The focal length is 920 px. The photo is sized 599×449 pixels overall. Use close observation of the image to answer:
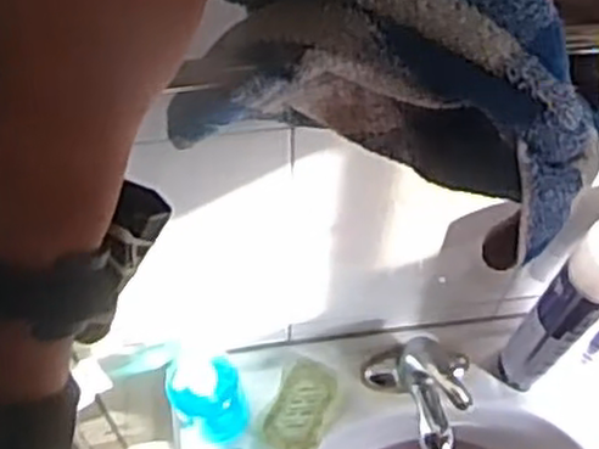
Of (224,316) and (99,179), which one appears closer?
(99,179)

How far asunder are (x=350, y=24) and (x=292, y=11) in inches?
1.18

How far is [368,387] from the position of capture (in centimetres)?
105.8

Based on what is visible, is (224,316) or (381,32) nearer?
(381,32)

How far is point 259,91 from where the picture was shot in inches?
18.13

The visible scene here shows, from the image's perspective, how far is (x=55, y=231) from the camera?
0.33m

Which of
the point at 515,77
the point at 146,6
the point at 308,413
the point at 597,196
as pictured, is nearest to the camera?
the point at 146,6

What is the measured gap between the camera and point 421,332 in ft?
3.52

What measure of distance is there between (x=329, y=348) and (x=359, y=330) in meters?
0.04

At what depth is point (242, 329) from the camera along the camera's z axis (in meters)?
1.05

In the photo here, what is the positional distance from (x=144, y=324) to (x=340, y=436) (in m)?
0.26

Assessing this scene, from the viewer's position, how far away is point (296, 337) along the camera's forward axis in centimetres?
105.3

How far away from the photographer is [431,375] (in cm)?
99.8

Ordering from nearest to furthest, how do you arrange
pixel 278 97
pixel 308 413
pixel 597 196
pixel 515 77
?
pixel 515 77, pixel 278 97, pixel 597 196, pixel 308 413

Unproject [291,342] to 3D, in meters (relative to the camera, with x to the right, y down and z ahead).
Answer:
(-0.009, 0.136, 1.059)

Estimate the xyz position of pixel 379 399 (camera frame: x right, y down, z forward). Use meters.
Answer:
(0.092, 0.201, 1.054)

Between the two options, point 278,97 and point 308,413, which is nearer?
point 278,97

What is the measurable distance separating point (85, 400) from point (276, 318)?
26.5cm

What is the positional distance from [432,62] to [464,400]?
2.029 ft

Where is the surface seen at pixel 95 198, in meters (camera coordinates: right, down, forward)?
(-0.074, -0.009, 0.333)

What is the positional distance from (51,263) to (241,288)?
0.72 meters

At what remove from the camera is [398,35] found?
42.5 cm

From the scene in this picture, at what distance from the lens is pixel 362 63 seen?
432mm
